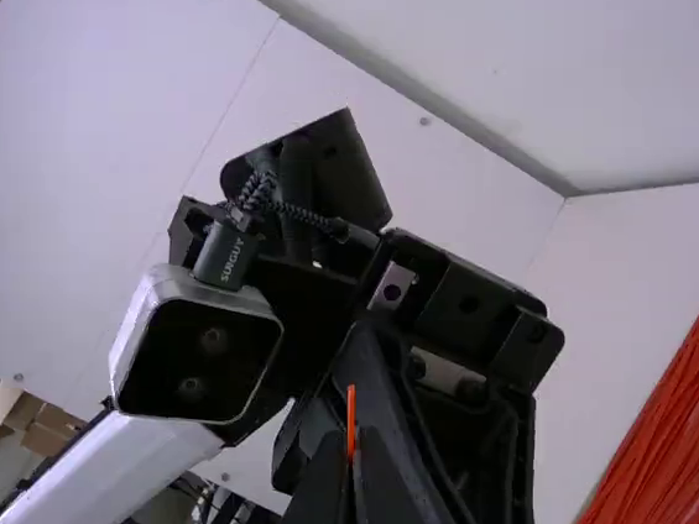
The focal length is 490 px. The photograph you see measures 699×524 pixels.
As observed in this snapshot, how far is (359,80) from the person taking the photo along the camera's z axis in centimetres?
85.5

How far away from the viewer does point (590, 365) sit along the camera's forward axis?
612mm

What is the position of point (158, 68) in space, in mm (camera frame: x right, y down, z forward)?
(-319, -324, 816)

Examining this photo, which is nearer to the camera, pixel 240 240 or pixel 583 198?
pixel 240 240

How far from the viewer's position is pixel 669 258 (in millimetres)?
589

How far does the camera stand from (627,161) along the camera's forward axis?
711 millimetres

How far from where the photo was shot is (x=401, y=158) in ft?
2.85

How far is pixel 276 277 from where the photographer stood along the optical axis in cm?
16.3

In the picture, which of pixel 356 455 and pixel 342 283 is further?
pixel 342 283

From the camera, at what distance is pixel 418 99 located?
0.88 m

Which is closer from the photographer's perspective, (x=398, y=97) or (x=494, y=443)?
(x=494, y=443)

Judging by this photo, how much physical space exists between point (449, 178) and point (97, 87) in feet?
2.04

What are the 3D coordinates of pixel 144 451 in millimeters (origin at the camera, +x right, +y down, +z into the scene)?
(-117, 108, 270)

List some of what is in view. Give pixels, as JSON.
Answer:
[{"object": "tie", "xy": [349, 424]}]

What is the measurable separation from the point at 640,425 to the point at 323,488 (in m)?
0.54

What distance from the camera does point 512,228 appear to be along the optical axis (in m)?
0.89

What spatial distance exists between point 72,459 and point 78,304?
2.029ft

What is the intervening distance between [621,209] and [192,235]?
74.3 centimetres
